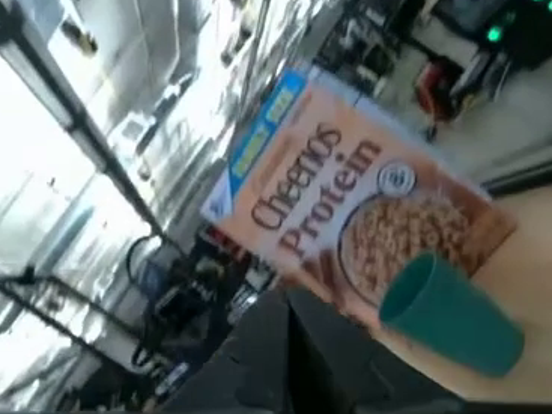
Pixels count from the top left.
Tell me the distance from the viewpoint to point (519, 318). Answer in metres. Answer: 0.5 metres
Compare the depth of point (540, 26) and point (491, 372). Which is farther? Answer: Point (540, 26)
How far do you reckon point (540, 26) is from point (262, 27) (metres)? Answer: 2.7 metres
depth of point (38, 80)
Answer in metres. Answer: 2.7 metres
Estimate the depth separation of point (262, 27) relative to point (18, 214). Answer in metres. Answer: 1.0 metres
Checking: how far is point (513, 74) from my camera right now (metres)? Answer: 4.1 metres
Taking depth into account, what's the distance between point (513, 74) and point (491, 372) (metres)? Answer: 4.3 metres
